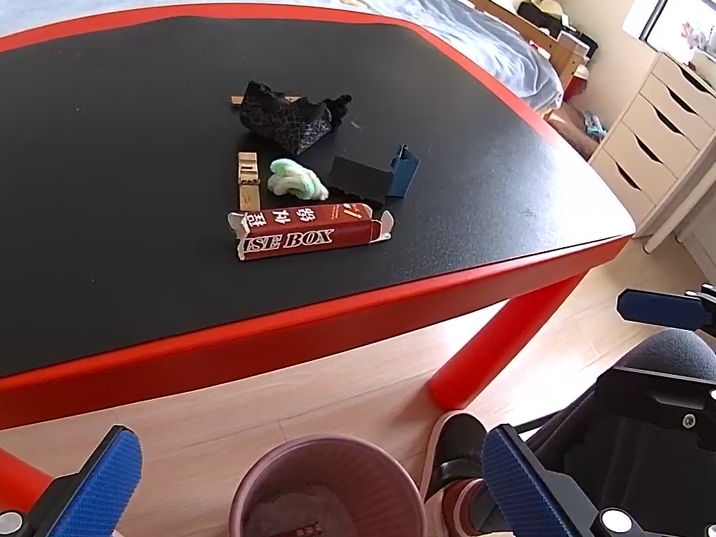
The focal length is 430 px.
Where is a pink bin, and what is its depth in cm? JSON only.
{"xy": [377, 492], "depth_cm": 48.4}
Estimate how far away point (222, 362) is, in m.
0.21
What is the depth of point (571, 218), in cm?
32.4
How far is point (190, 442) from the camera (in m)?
0.61
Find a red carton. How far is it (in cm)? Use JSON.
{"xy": [320, 227], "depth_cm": 22.9}
